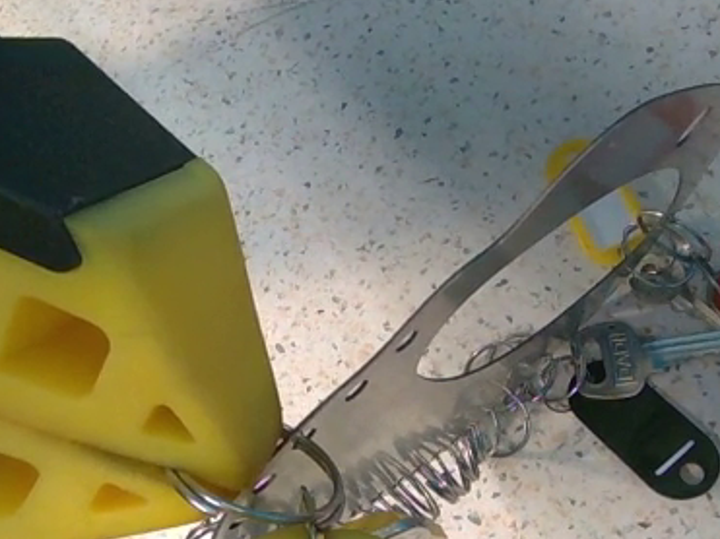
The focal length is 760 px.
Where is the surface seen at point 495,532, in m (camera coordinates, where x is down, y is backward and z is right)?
(0.080, -0.232, 0.041)

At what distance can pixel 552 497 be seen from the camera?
0.231m

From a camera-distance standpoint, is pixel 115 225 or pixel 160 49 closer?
pixel 115 225

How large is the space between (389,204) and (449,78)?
55mm

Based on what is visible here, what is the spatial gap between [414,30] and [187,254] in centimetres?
24.3

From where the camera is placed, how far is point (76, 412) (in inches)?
3.11

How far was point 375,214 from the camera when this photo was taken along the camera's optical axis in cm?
28.3

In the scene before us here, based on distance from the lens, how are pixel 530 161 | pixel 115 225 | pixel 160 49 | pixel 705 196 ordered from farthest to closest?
pixel 160 49
pixel 530 161
pixel 705 196
pixel 115 225

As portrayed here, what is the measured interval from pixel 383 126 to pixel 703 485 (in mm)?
165

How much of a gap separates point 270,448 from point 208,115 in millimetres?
253

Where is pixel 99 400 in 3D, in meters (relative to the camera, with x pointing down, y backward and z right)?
(0.014, -0.079, -0.028)

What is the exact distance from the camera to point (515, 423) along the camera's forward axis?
238 mm

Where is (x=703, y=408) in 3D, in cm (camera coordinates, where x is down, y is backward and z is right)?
(4.1, -22.6, 10.0)

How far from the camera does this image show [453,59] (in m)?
0.295

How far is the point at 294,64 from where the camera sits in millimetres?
319

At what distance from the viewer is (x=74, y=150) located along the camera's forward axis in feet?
0.265

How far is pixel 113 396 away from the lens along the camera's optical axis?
3.10 inches

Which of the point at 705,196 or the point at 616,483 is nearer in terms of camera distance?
the point at 616,483

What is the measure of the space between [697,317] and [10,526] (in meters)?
0.206

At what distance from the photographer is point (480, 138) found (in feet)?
0.917

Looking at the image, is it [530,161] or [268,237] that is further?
[268,237]

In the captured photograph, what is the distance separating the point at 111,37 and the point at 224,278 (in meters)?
0.311

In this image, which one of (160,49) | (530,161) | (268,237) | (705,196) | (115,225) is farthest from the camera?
(160,49)
